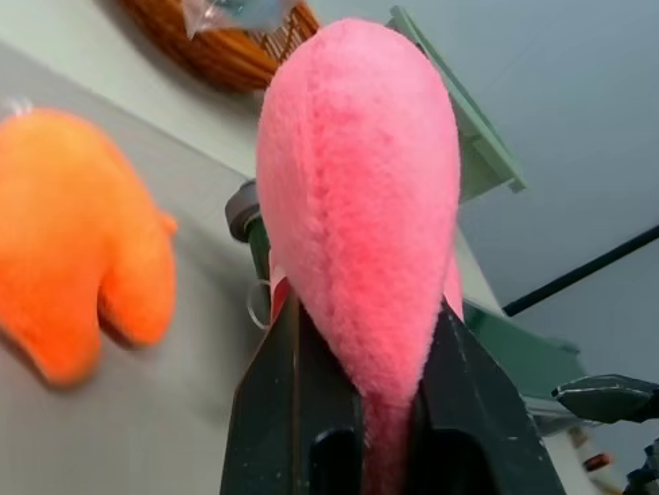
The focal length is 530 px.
> Which of these two is further from the camera: the point at (144, 213), the point at (322, 101)?
A) the point at (322, 101)
B) the point at (144, 213)
B
> I'd like to know which is nearer the camera: the point at (84, 225) or the point at (383, 55).
A) the point at (84, 225)
B) the point at (383, 55)
B
> Could you estimate how far the point at (47, 293) is from the camera?
A) 17.7 cm
B) 29.0 cm
A
> Tell me the distance between the camera and the point at (76, 19).
A) 32.3 cm
B) 48.8 cm
C) 21.4 cm
D) 73.6 cm
A
> I'd like the distance from the camera to the point at (116, 176).
A) 35.2 cm
B) 21.6 cm
C) 13.2 cm
D) 57.4 cm
B
